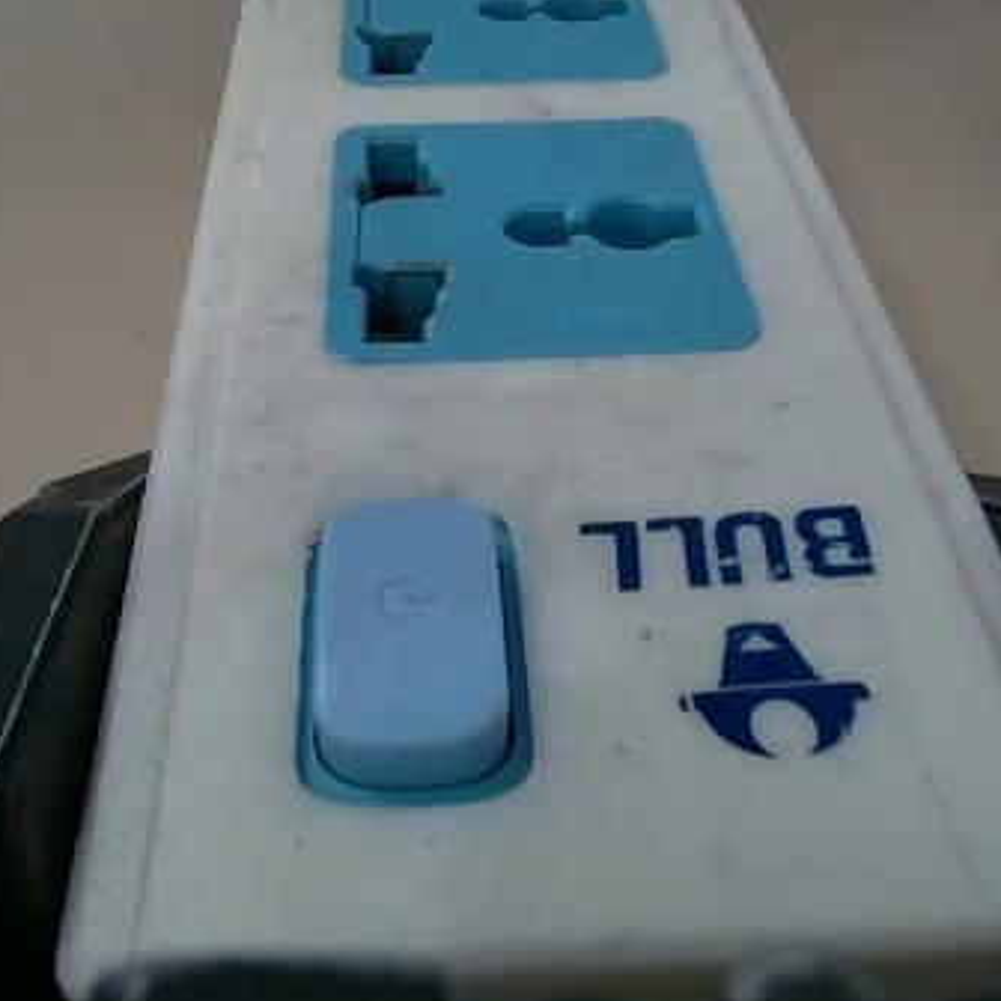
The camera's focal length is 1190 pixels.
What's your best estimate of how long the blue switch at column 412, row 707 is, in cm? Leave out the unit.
1.6
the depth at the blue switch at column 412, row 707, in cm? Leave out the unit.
6.1
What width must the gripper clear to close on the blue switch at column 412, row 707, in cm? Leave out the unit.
1.1
